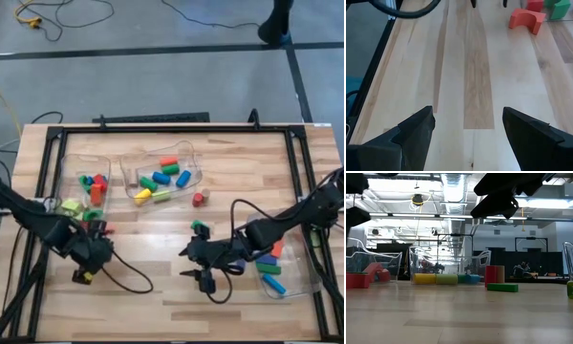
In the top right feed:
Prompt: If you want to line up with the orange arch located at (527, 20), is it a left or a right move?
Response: right

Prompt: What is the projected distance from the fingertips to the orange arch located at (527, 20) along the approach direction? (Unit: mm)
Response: 250

